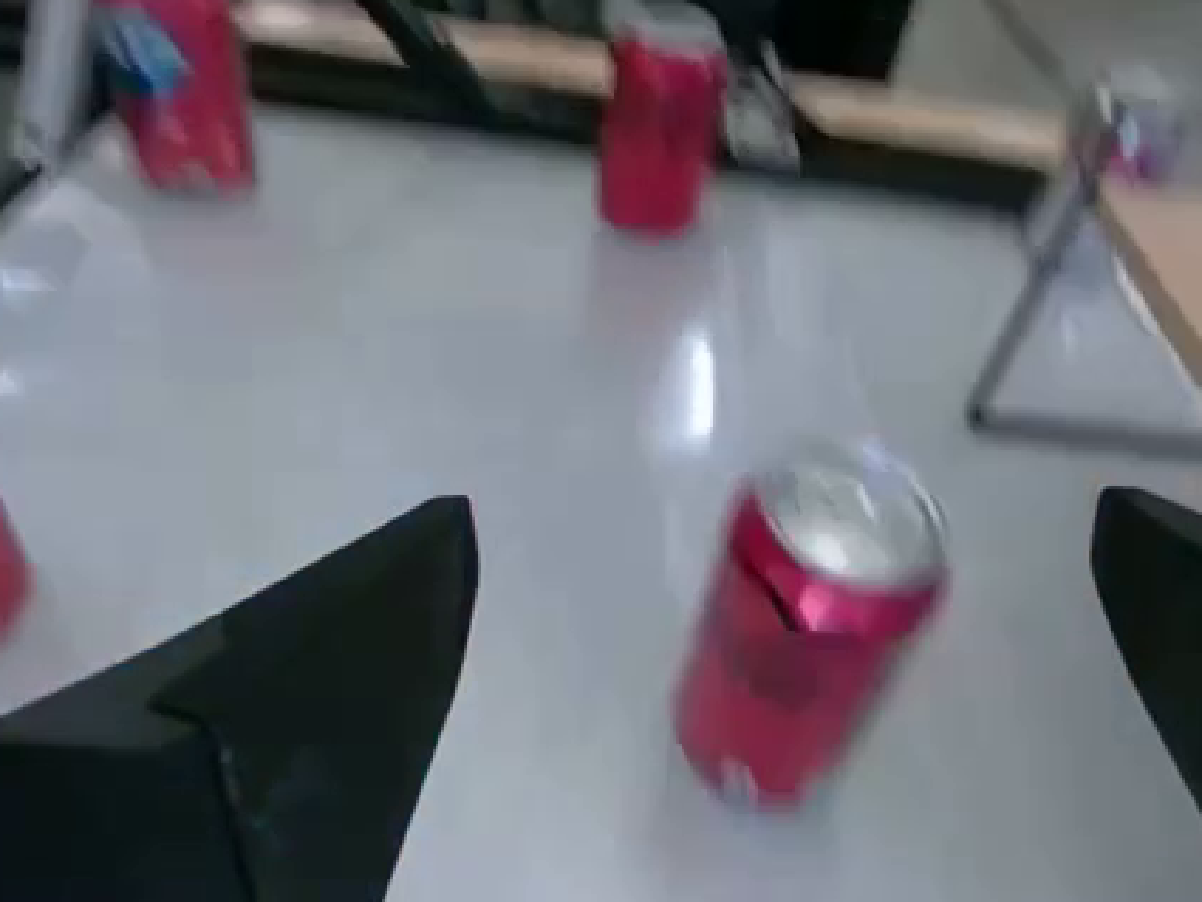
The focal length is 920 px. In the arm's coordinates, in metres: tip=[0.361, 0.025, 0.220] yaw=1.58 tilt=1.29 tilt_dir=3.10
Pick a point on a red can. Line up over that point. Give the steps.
Red can: pixel (810, 626)
Where the gripper would land: below the picture
Offset right in the picture ≈ 0.039 m
Offset up in the picture ≈ 0.081 m
Picture right, in the arm's axes = (cos(yaw), sin(yaw)) = (cos(1.58), sin(1.58)) = (-0.009, 1.000)
Picture up, in the arm's axes = (-sin(yaw), cos(yaw)) = (-1.000, -0.009)
Move = offset right × picture right + offset up × picture up = 0.039 × (-0.009, 1.000) + 0.081 × (-1.000, -0.009) = (-0.081, 0.038) m
New position = tip + move = (0.361, 0.025) + (-0.081, 0.038) = (0.280, 0.063) m
Length of the move = √((-0.081)² + 0.038²) = 0.089 m
Lined up before moving (within 0.02 m)? 0.089 ≥ 0.02, so no
